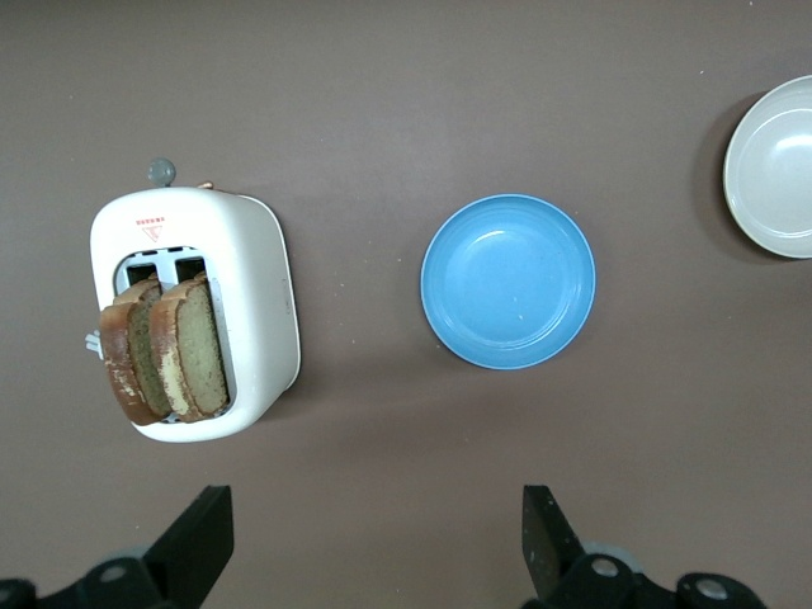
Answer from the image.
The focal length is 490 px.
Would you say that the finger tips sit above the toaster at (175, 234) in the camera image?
No.
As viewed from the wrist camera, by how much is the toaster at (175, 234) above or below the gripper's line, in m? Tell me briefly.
Move 0.103 metres up.
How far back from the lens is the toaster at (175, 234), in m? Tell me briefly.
It's 0.405 metres away.
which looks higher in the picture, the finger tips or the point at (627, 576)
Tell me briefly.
The finger tips are higher in the picture.
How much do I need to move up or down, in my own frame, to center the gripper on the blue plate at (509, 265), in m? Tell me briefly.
Around 0.077 metres up, I think.
